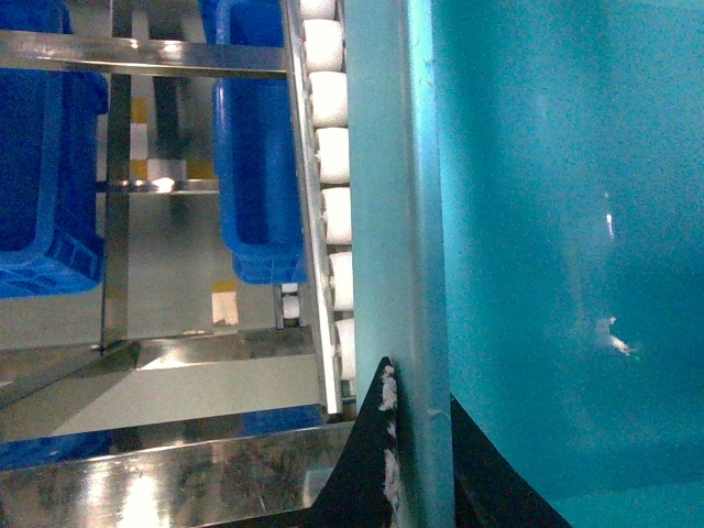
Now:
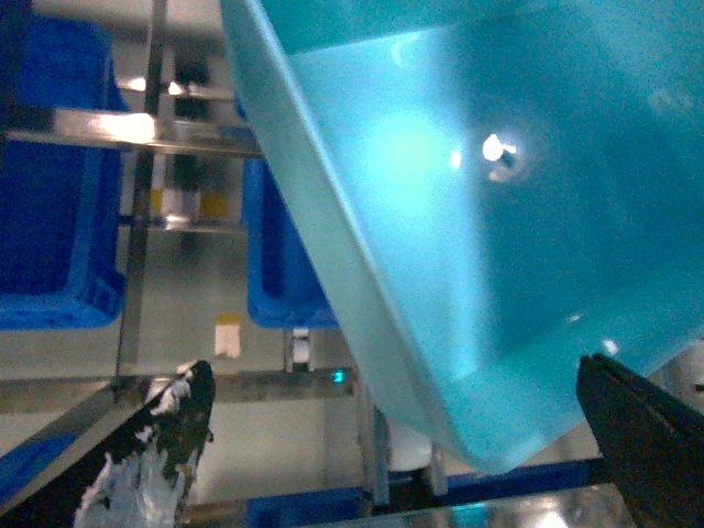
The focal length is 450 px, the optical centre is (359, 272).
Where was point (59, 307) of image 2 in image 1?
[30, 263]
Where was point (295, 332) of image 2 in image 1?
[284, 287]
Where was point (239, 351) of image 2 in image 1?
[237, 317]
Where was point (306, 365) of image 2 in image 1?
[297, 321]
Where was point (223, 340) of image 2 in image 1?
[221, 308]
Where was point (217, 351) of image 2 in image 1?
[214, 319]
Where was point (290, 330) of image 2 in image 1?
[280, 285]
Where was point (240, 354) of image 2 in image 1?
[238, 320]
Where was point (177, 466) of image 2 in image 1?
on the gripper
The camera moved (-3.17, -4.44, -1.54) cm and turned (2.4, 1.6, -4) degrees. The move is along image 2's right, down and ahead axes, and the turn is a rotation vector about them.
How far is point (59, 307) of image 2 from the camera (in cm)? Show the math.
Match in image 1: (30, 263)
Lens distortion: small
Corrected for the turn = (30, 263) rotated by (-2.4, -1.6, 4) degrees = (11, 258)
Parallax in y = 258 - 307 = -49 px
Pixels from centre = 258 - 272 = -14 px
Depth = (focal length * move down - pixels from centre * move ahead) / parallax = (450 * (-4.44) - (-14) * (-1.54)) / (-49) = (-1998 - 21.56) / (-49) = -2019.56 / (-49) = 41.2 cm
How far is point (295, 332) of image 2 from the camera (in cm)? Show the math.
Match in image 1: (284, 287)
Lens distortion: small
Corrected for the turn = (284, 287) rotated by (-2.4, -1.6, 4) degrees = (269, 300)
Parallax in y = 300 - 332 = -32 px
Pixels from centre = 300 - 272 = 28 px
Depth = (focal length * move down - pixels from centre * move ahead) / parallax = (450 * (-4.44) - 28 * (-1.54)) / (-32) = (-1998 - (-43.12)) / (-32) = -1954.88 / (-32) = 61.1 cm
